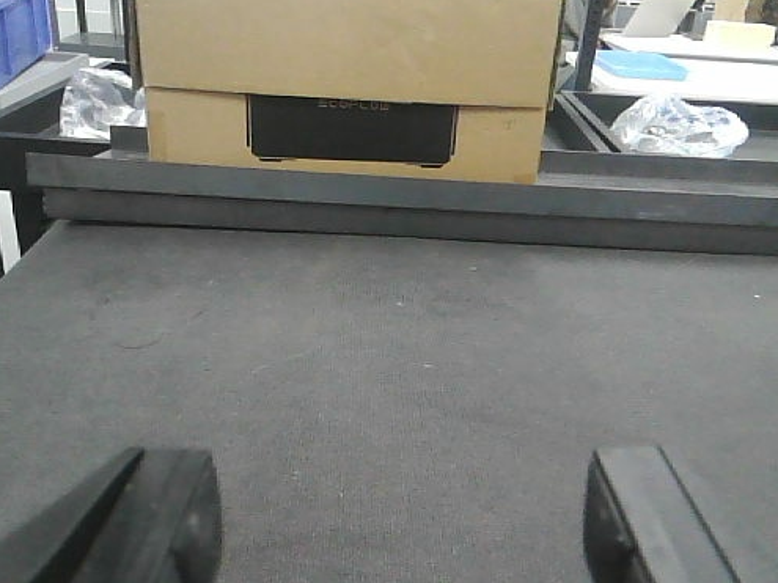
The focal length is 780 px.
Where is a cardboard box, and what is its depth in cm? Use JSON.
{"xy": [285, 63], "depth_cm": 85.7}
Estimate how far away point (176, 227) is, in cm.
92.6
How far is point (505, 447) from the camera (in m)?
0.595
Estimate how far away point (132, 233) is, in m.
0.905
